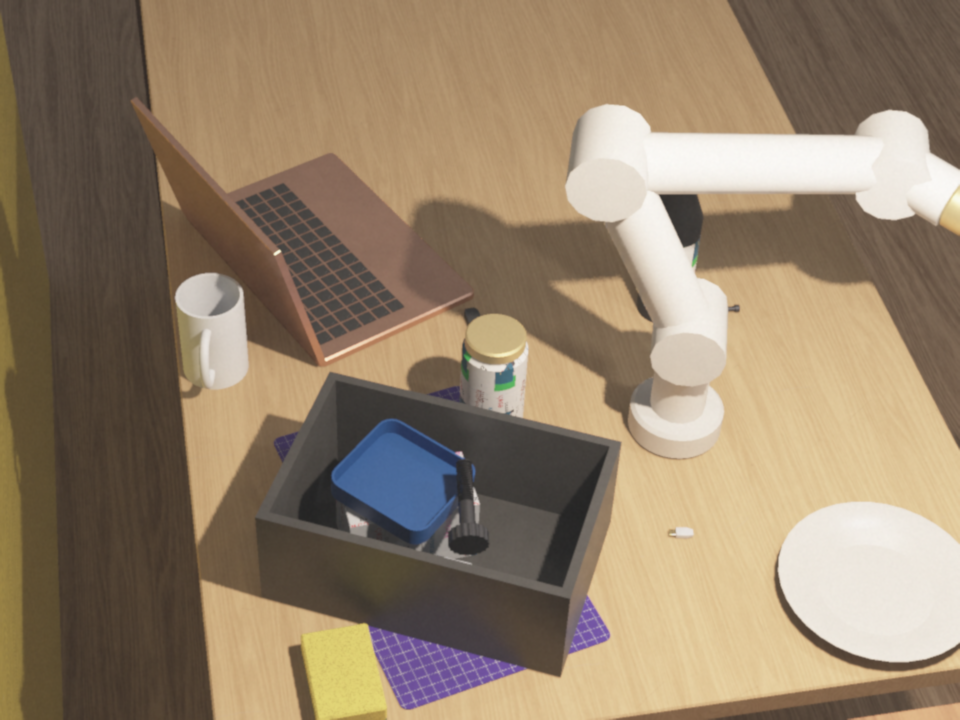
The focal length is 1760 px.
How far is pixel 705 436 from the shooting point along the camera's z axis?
1.841 meters

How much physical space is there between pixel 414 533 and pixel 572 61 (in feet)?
3.051

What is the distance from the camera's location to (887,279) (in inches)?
128.35

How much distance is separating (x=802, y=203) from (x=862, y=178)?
431mm

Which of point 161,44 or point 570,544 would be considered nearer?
point 570,544

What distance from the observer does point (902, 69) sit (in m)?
3.739

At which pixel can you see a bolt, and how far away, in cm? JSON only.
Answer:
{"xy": [467, 528], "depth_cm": 162.5}

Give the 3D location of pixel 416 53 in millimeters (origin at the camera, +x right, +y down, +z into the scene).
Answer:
(-85, -410, 2362)

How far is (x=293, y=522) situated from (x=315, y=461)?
138 millimetres

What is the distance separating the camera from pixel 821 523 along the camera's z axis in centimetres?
178.1

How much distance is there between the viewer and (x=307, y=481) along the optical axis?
5.698ft

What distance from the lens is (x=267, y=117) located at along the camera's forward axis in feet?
7.382

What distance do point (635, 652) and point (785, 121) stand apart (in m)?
0.879

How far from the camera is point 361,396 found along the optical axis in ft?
5.765

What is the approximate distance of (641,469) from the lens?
6.056 feet

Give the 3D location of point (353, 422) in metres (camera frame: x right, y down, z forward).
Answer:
(-0.128, 0.063, 1.788)

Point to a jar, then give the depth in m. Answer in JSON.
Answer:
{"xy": [494, 364], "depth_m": 1.770}

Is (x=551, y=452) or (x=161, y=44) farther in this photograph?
(x=161, y=44)

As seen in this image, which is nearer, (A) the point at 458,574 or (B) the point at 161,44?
(A) the point at 458,574
